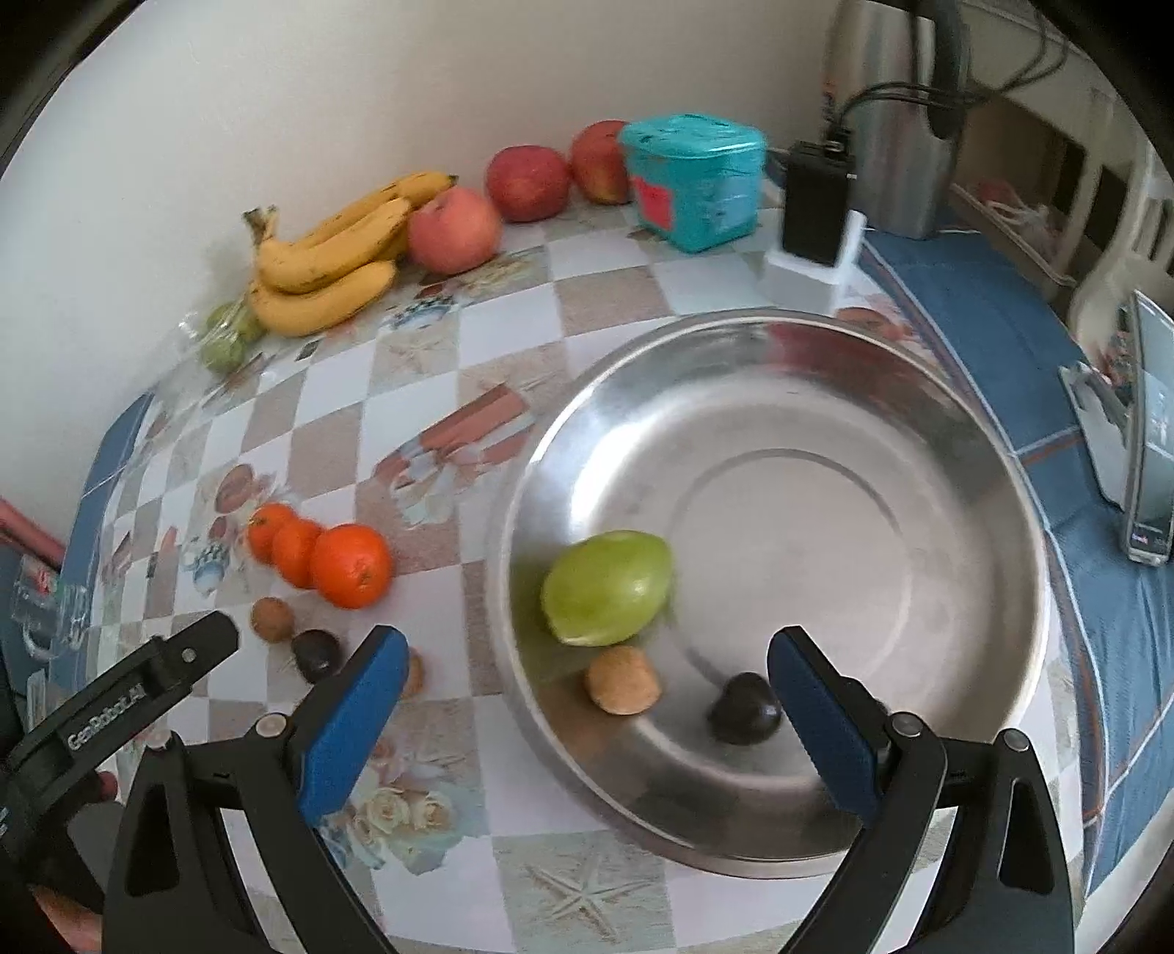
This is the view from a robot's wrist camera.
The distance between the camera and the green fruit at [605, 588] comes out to 5.9 inches.
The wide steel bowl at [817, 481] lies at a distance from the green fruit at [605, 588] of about 4.4 inches.
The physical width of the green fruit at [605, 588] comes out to 1.9 inches.
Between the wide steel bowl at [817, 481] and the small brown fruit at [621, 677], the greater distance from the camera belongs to the wide steel bowl.
